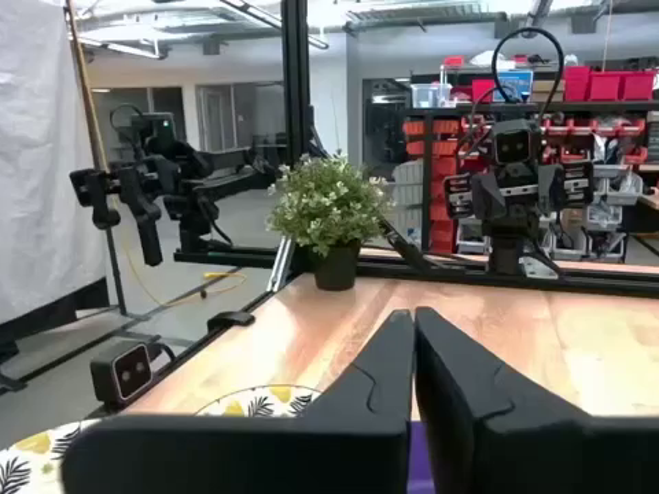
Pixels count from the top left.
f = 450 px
In the depth comparison of the surface at (628, 41) and the surface at (367, 298), the closer one is the surface at (367, 298).
The camera's distance to the surface at (611, 40) comes out to 424.9 centimetres.
The camera's distance to the surface at (315, 155) comes out to 78.9 centimetres.
The estimated distance from the surface at (367, 298) to the surface at (315, 155) is 27.1 centimetres.
The distance between the lens and the surface at (234, 323) is 62.6 centimetres.
Measured from the camera, the surface at (636, 153) is 217.0 centimetres away.
From the viewpoint of this photo, the surface at (529, 373) is 46.8 centimetres away.
In the real scene, the surface at (636, 153) and the surface at (611, 40) are separated by 290.6 centimetres, point to point.
